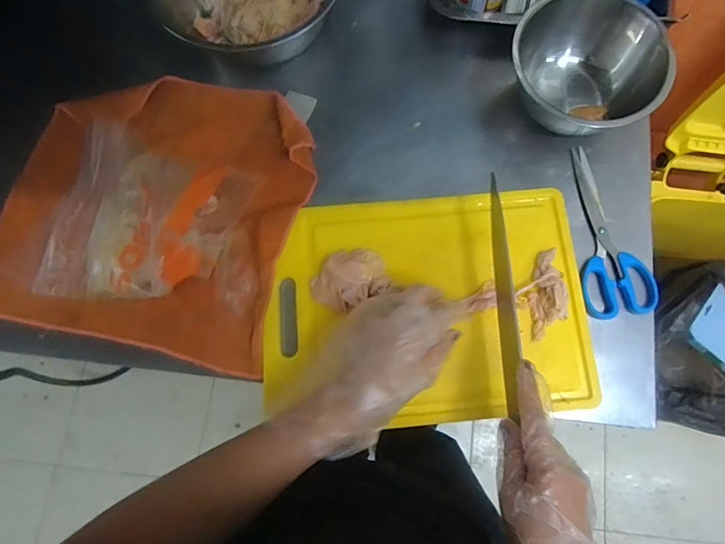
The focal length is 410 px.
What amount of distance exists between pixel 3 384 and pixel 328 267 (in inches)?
51.92

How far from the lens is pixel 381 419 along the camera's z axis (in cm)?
32.6

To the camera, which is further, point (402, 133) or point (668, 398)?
point (668, 398)

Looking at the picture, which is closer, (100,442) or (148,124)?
(148,124)

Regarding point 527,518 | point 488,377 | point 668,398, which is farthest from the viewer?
point 668,398

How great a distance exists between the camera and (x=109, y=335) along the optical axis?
473 millimetres

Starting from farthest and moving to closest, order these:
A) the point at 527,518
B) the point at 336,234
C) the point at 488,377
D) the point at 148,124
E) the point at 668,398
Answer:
the point at 668,398 → the point at 148,124 → the point at 336,234 → the point at 488,377 → the point at 527,518

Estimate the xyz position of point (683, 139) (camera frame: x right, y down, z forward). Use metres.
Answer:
(0.549, -0.226, 0.653)

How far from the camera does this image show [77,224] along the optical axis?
45.9 cm

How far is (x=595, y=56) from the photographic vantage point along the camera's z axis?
0.448 metres

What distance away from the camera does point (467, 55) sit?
51.8cm

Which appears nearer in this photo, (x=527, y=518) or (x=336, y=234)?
(x=527, y=518)

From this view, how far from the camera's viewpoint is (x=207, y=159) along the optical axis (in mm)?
503

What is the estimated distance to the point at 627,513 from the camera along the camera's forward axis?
111.7 cm

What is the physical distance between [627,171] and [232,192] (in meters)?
0.458

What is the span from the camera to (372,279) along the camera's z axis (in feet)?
1.396

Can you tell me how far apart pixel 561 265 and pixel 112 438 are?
4.515 ft

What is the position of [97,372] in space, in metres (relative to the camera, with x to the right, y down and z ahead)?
(-0.795, 0.304, 1.301)

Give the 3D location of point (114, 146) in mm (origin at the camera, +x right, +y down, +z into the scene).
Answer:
(-267, -137, 465)

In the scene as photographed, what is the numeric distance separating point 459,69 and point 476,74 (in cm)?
2.4

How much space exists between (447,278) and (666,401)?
48.9cm

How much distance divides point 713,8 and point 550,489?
0.607 meters

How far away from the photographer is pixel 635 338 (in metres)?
0.425
